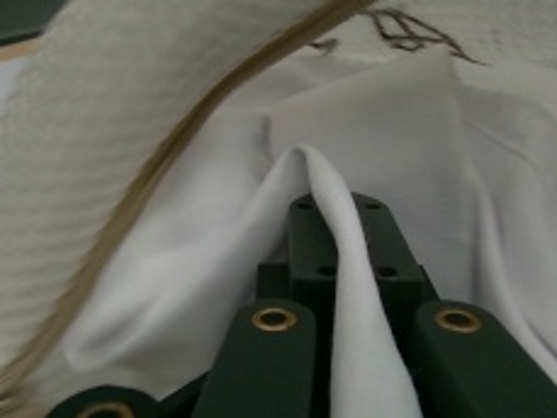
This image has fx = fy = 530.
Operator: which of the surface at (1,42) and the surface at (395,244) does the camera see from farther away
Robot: surface at (1,42)
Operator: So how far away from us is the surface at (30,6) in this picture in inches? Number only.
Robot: 58
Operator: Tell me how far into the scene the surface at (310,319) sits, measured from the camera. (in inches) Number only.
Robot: 3
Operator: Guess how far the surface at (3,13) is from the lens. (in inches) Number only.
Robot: 57
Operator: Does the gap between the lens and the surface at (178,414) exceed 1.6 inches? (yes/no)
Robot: yes
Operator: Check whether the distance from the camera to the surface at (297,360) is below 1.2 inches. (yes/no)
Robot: no
